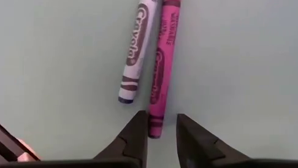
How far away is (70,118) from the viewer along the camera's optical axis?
0.360ft

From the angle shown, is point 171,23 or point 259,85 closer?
point 171,23

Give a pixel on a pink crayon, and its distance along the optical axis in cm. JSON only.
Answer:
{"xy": [164, 57], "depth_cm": 10.0}

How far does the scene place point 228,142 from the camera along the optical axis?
127 millimetres

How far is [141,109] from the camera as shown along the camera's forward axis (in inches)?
4.50

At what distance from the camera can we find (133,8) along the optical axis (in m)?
0.099

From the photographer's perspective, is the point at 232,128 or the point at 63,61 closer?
the point at 63,61

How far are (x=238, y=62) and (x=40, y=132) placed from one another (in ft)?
0.389

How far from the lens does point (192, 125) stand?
8.9 centimetres

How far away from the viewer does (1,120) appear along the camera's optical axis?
10.6 centimetres

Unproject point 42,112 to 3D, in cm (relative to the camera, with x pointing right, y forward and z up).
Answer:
(-5.9, 10.7, -1.5)

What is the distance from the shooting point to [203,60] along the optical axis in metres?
0.109

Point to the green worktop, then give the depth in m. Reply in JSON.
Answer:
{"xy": [264, 69], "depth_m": 0.115}

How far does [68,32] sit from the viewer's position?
98 mm

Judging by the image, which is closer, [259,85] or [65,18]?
[65,18]

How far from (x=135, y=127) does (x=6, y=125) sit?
0.253ft

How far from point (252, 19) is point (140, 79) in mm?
67

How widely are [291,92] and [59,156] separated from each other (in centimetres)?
14.4

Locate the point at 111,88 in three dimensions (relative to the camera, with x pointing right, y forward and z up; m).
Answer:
(-0.021, 0.108, -0.002)
